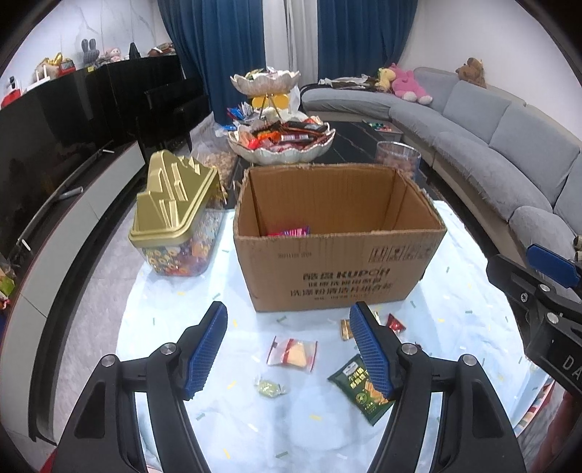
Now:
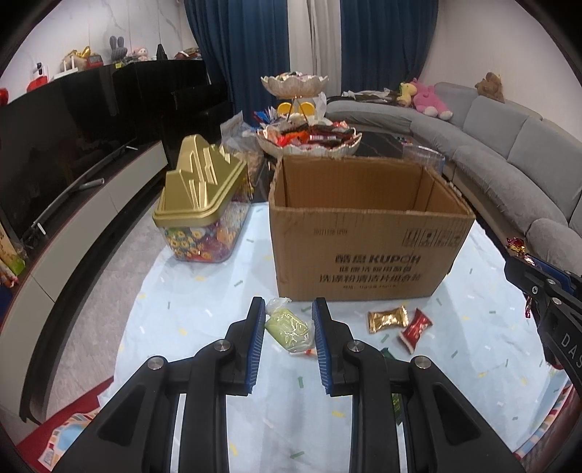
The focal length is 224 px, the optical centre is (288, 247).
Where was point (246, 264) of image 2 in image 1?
[222, 276]
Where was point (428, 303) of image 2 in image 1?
[402, 307]
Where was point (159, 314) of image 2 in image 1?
[146, 331]
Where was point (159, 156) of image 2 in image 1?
[136, 157]
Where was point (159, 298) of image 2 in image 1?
[144, 315]
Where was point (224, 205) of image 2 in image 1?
[196, 220]
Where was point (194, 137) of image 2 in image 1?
[161, 154]
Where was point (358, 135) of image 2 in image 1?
[332, 131]
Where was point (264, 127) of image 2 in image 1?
[236, 126]
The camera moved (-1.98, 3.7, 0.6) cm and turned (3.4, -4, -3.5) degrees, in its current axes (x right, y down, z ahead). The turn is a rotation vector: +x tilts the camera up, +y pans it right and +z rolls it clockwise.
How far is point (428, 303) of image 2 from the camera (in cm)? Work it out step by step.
In image 1: (402, 307)
Lens distortion: too large to triangulate
Depth by eye: about 28.2 cm
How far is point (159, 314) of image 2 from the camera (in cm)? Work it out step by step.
In image 1: (146, 331)
Lens distortion: too large to triangulate
Depth by eye: about 29.3 cm
